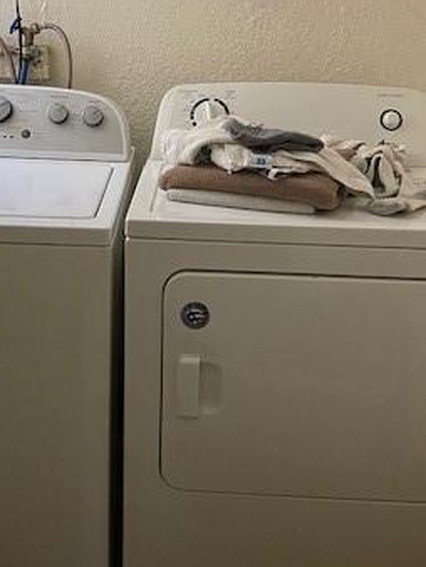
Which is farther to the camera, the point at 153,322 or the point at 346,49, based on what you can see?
the point at 346,49

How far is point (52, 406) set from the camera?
1625 mm

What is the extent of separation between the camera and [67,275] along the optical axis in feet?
5.00

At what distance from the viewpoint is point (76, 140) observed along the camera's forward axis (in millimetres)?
1982

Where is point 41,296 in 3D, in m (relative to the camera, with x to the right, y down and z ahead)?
(-0.31, 0.02, 1.54)

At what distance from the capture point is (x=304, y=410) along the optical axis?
5.31ft

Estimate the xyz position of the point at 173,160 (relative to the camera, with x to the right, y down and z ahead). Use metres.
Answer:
(-0.08, -0.24, 1.66)

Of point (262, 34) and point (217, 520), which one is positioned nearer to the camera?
point (217, 520)

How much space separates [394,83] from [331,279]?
850 mm

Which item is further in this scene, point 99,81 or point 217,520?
point 99,81

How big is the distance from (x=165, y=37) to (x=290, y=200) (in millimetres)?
786

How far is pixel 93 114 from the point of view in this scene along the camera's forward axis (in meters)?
1.96

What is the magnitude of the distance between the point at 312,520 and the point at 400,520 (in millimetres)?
166

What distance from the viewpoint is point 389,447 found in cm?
165

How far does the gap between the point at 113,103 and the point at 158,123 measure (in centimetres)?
12

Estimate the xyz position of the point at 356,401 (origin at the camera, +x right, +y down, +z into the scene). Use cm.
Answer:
(26, 22, 162)

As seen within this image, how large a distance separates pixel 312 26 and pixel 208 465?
3.67ft

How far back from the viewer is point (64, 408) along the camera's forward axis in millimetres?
1625

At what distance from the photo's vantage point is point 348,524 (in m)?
1.72

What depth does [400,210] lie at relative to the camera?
1.57 meters

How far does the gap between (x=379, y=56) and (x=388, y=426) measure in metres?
0.98
